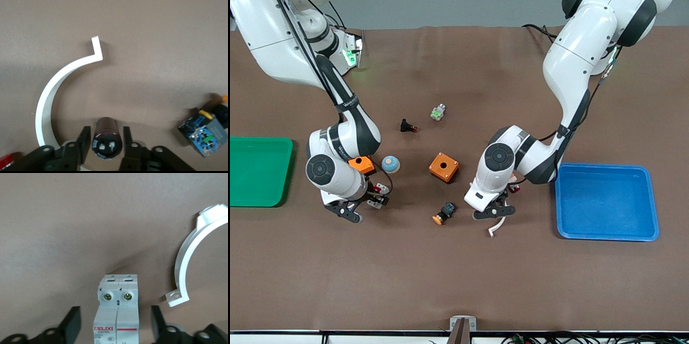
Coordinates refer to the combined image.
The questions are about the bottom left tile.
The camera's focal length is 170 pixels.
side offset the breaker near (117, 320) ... right: 0.4 centimetres
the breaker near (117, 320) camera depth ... 12.8 centimetres
